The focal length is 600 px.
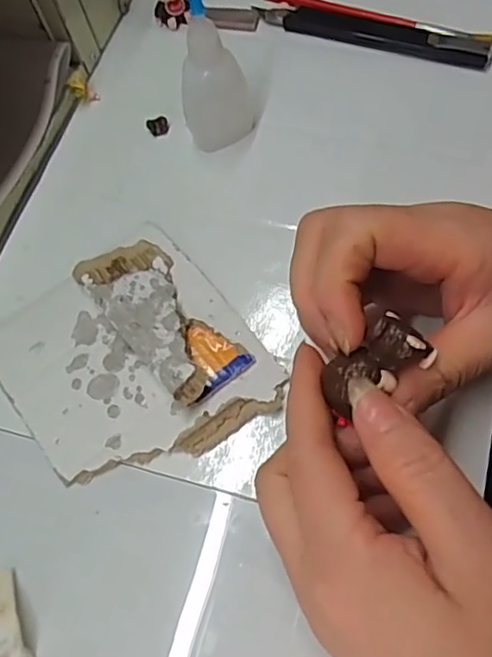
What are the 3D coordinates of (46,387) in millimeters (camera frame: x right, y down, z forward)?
(-91, 27, 279)

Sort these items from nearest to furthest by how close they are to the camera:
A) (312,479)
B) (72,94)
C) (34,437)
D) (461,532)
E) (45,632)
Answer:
1. (461,532)
2. (312,479)
3. (45,632)
4. (34,437)
5. (72,94)

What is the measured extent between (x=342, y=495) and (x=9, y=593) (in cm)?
14.2

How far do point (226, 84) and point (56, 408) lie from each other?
17.7 centimetres

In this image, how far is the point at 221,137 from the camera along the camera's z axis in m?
0.328

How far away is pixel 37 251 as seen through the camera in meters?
0.318

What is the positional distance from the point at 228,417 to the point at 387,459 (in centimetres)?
9.6

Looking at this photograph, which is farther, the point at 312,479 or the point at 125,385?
the point at 125,385

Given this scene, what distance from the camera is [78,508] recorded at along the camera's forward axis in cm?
25.7

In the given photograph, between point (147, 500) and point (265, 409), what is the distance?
0.205ft

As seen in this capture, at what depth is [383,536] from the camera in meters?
0.177

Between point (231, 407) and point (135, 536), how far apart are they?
0.066 metres

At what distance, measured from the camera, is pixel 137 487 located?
0.258 meters

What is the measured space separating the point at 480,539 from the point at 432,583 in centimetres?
1.8

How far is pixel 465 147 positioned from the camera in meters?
0.318

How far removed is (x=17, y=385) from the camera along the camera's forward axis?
0.282 metres

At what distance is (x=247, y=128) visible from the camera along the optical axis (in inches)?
13.05

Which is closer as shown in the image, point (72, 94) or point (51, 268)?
point (51, 268)

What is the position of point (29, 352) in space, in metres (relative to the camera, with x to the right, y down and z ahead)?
(-0.101, 0.011, 0.288)

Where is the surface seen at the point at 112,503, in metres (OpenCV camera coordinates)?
(-0.056, 0.074, 0.257)

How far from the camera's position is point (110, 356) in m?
0.282

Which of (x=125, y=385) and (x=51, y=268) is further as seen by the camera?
(x=51, y=268)

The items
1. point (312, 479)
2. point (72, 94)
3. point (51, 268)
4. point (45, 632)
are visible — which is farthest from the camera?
point (72, 94)
